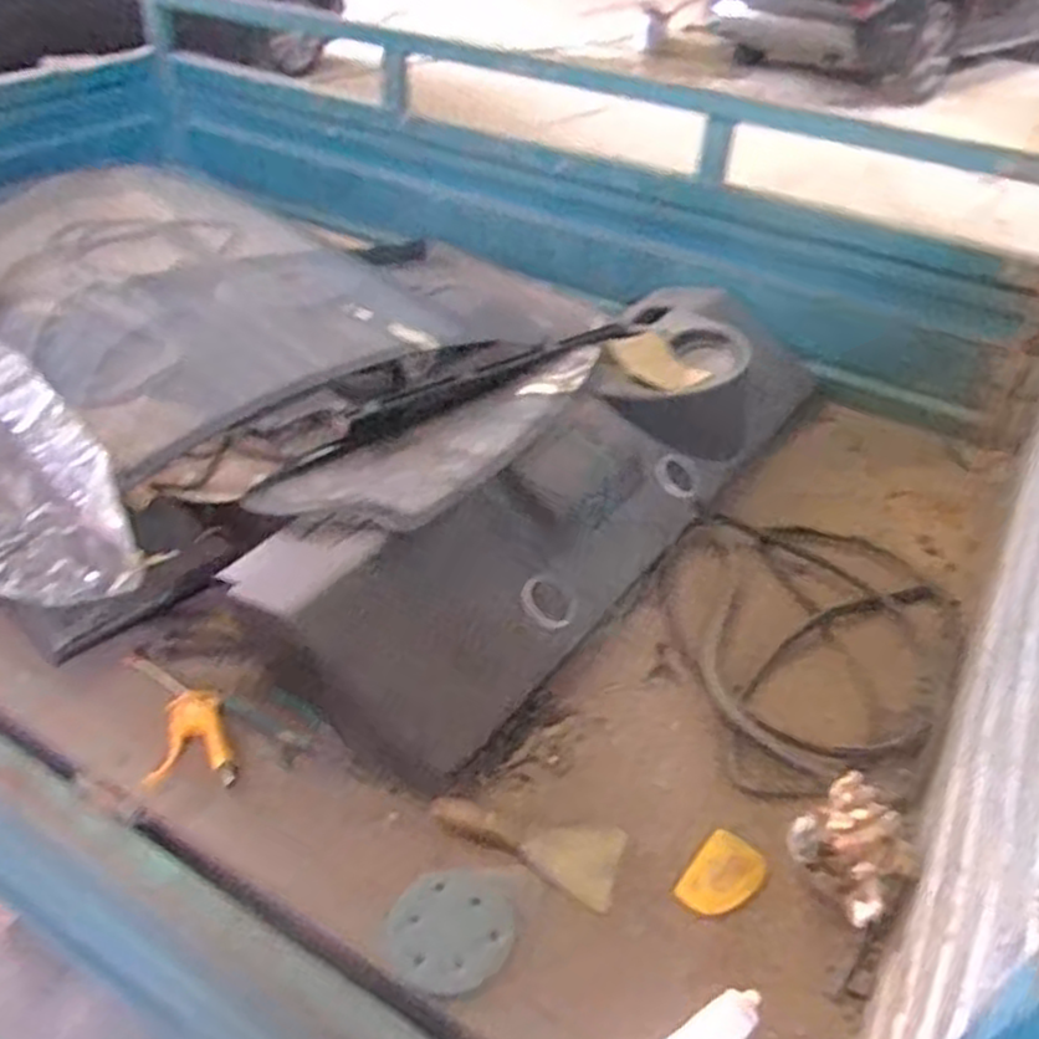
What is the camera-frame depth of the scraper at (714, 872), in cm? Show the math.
Opposite edges: (747, 842), (694, 913)
True size across the line of sight ≈ 9.2 cm
Size in the image = √((747 - 694)² + (913 - 842)²) = 89 px
Focal length ≈ 900 px
Distance = focal length · true size / size in the image = 900 · 9.2 / 89 = 93.0 cm
